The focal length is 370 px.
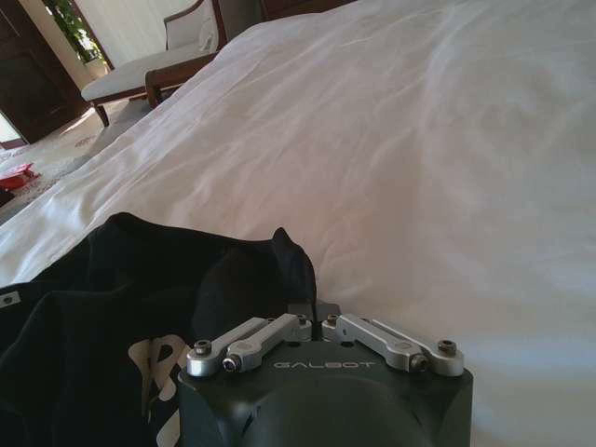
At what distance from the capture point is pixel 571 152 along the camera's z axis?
0.995 feet

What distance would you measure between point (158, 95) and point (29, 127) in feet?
10.709

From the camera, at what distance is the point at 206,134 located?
0.591 m

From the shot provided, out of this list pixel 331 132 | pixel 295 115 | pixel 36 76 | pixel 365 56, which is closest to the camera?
pixel 331 132

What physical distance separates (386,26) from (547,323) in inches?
28.37

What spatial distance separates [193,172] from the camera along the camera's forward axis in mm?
504

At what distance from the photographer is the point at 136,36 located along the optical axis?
3532mm

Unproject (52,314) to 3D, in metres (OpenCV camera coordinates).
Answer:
(-0.157, 0.057, 0.234)

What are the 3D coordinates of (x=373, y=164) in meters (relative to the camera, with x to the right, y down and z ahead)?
(0.084, -0.066, 0.384)

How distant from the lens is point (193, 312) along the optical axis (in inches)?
10.89

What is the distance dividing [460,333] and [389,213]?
12.7 cm

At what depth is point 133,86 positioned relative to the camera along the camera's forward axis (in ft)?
10.041

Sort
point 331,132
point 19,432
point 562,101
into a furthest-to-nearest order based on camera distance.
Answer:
point 331,132
point 562,101
point 19,432

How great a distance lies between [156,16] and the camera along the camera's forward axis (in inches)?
131.20

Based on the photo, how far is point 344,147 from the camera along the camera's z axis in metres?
0.429

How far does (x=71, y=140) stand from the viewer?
11.546 ft

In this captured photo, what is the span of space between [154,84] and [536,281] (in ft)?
5.406

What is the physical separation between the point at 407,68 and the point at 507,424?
505 mm

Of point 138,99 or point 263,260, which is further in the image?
point 138,99

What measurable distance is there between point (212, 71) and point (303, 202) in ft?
2.481

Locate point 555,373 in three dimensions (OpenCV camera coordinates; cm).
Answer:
(13.7, 7.7, 19.0)

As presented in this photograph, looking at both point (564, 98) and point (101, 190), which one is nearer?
point (564, 98)
